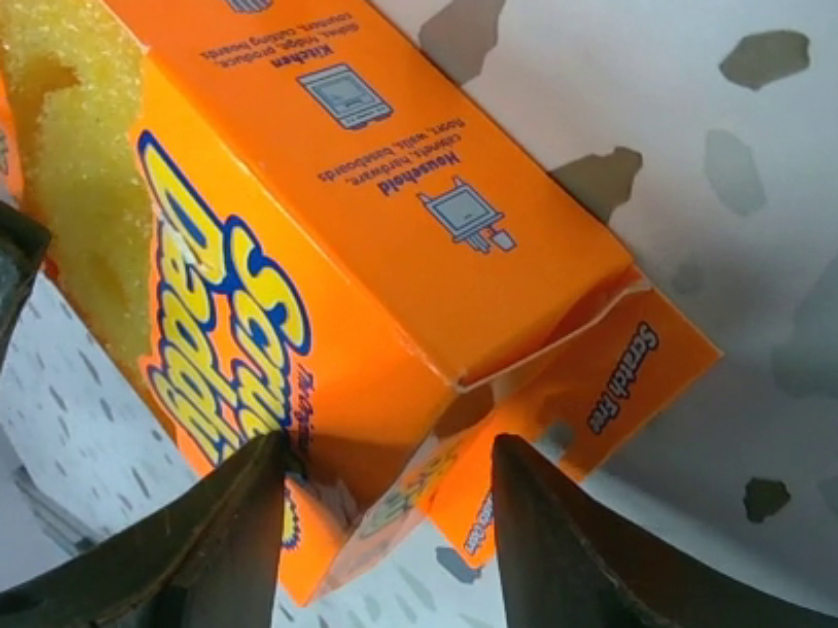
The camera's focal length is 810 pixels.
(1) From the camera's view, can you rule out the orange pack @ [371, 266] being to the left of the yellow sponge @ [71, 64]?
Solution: Yes.
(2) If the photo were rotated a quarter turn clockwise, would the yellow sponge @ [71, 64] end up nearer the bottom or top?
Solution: Top.
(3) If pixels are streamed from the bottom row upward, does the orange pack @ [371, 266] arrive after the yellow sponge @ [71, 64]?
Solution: No.
